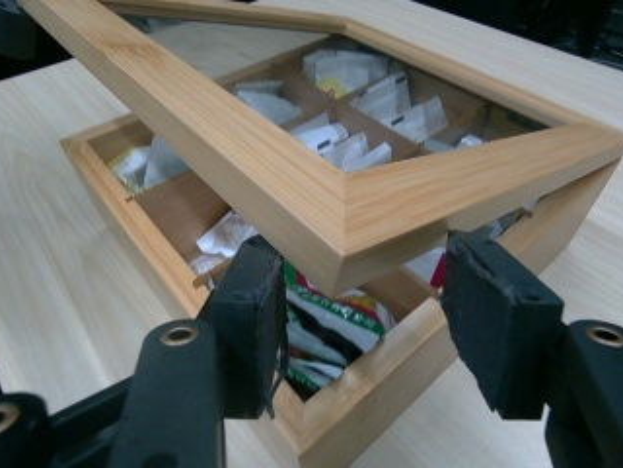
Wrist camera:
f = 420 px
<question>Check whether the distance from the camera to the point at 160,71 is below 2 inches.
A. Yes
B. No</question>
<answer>B. No</answer>
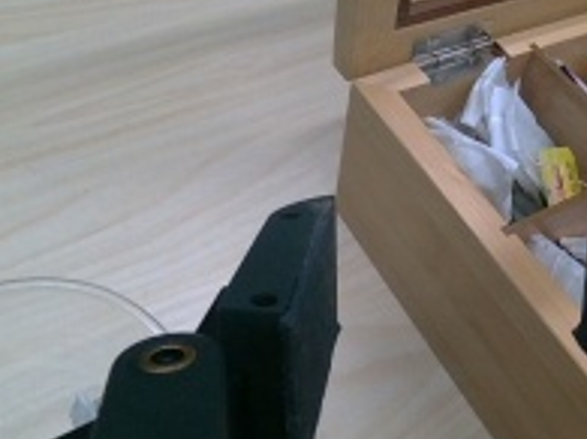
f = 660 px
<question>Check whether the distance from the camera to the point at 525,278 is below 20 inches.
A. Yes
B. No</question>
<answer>A. Yes</answer>
